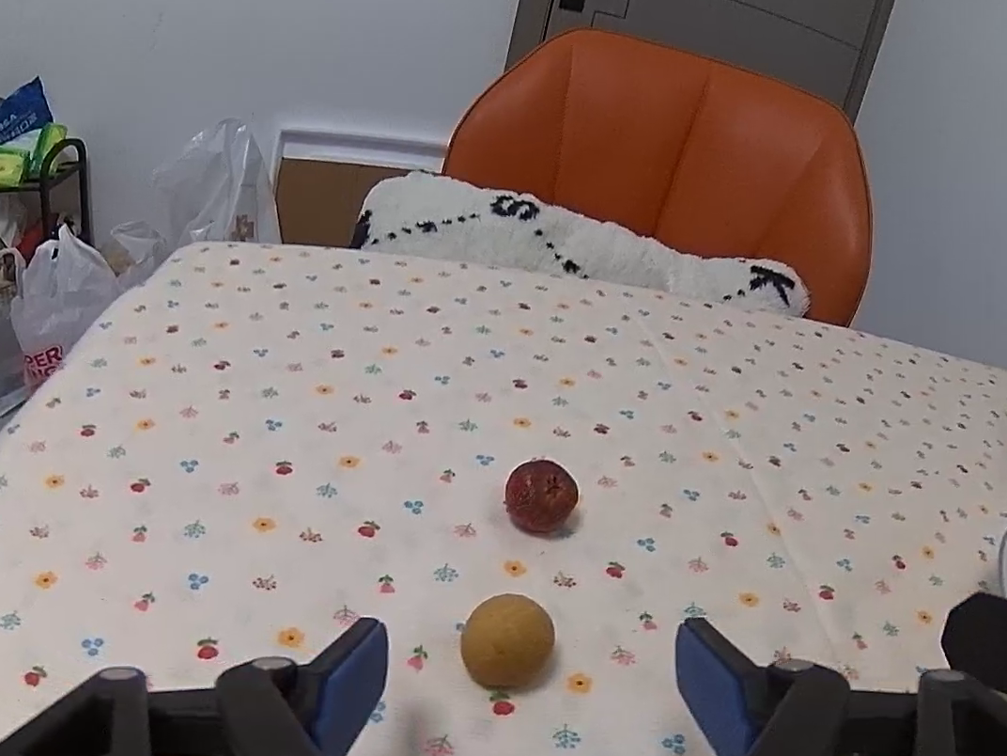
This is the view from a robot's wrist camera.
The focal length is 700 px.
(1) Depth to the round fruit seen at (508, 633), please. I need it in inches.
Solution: 7.7 in
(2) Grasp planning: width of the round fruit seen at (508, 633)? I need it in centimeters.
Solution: 2.7 cm
